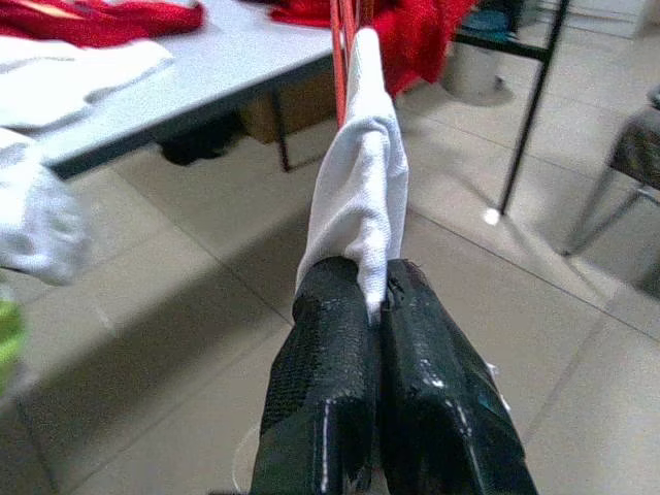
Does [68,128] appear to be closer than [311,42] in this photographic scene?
Yes

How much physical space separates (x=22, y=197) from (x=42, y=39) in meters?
0.237

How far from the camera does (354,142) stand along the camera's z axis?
0.263 feet

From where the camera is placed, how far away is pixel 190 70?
400 millimetres

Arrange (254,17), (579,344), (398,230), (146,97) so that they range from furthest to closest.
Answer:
(579,344) > (254,17) > (146,97) > (398,230)

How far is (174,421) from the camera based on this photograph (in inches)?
34.48

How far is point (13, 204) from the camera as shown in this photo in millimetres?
265

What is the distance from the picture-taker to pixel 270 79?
0.382m

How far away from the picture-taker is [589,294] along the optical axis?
1.093 meters

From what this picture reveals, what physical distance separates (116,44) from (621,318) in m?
1.179

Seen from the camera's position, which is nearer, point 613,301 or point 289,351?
point 289,351

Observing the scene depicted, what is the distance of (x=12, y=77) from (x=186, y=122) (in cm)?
13.9

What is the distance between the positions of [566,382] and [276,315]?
68.5cm

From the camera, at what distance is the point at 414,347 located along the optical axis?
0.061 meters

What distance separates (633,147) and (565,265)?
37.0 centimetres

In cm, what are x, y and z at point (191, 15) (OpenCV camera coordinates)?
(-15.9, -25.2, 46.1)

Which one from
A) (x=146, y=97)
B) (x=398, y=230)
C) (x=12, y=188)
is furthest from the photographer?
(x=146, y=97)

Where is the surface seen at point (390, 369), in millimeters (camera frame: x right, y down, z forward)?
(8, 18, 61)

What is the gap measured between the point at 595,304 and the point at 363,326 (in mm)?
1207

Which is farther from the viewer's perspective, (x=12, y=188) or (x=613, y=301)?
(x=613, y=301)

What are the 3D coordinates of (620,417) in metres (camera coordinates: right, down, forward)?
(0.585, 0.355, 0.863)

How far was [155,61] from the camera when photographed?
1.365ft

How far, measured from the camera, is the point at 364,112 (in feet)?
0.256
